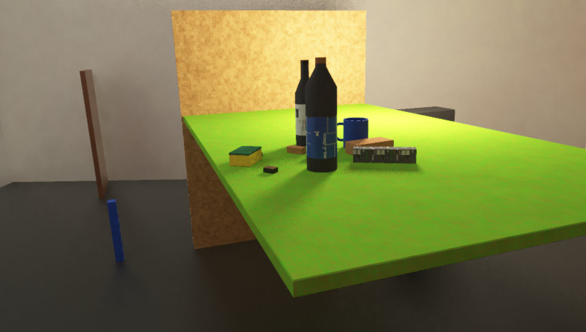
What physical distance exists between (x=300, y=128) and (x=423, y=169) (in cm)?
48.6

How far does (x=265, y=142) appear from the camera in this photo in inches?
63.20

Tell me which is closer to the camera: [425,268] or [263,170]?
[425,268]

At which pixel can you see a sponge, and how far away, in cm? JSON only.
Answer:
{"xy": [245, 155], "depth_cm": 125.8}

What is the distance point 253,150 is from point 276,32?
1.38 meters

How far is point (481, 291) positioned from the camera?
6.774ft

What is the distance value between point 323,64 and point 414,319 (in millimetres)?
1279

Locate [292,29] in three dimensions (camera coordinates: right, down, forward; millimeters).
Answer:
(-2, -801, 2488)

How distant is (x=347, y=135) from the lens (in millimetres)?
1449

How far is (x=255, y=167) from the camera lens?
49.69 inches

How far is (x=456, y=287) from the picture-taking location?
2107 millimetres

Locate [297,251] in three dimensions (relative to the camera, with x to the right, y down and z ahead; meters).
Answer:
(0.008, 0.144, 0.715)

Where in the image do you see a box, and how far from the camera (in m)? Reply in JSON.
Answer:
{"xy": [385, 154], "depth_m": 1.255}

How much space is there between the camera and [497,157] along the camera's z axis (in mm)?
1290

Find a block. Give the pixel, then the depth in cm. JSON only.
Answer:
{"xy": [296, 149], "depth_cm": 140.5}

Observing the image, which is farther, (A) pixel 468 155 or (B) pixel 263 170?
(A) pixel 468 155

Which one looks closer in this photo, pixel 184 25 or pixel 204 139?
pixel 204 139

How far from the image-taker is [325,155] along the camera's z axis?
1168 mm

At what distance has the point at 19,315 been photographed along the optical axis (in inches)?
77.98

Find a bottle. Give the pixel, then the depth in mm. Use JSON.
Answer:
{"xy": [321, 120], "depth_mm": 1143}

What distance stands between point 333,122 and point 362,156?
17.4cm
